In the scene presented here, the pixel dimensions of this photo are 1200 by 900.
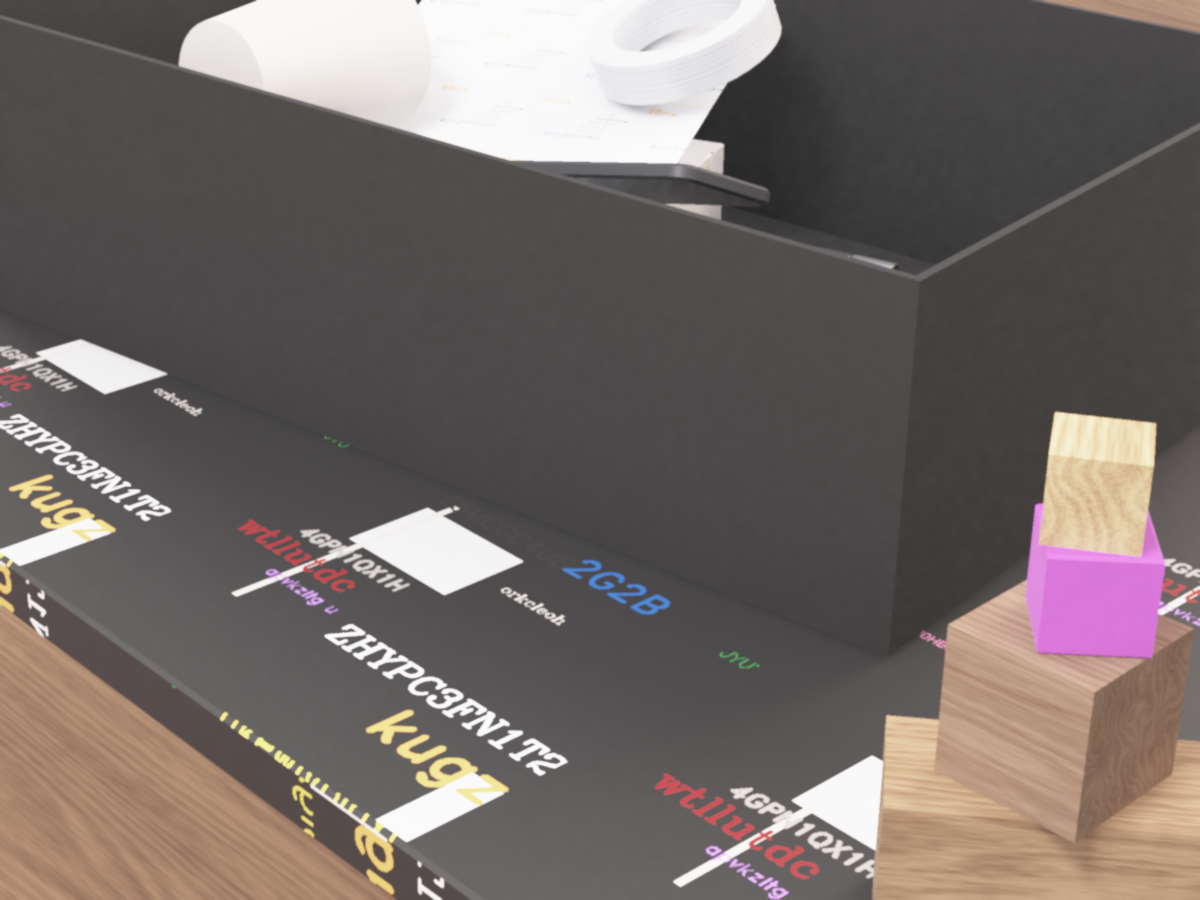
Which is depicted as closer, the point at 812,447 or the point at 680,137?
the point at 812,447

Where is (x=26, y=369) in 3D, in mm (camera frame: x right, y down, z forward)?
(-303, -43, 1226)

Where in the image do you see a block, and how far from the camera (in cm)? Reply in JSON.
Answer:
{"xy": [1057, 718], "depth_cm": 73.6}

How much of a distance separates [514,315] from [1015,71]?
15.67 inches

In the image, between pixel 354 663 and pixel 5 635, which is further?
pixel 5 635

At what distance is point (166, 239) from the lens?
1.183 m

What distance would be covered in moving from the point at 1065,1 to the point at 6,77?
4.121 meters

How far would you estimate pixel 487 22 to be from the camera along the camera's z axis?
4.476 ft

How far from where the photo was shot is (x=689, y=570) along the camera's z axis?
3.381ft

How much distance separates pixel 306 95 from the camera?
3.901ft

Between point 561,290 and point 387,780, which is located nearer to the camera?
point 387,780

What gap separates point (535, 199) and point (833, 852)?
32.4 cm

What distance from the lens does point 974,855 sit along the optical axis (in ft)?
2.513

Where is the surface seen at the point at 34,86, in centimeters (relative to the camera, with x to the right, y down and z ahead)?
(-29.5, -18.9, 120.9)

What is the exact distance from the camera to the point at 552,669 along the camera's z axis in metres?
0.964

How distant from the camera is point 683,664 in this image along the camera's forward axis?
38.17 inches

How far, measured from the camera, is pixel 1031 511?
1.049m

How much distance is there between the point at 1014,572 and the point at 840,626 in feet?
0.345

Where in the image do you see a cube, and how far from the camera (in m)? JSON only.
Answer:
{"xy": [1094, 598], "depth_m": 0.731}
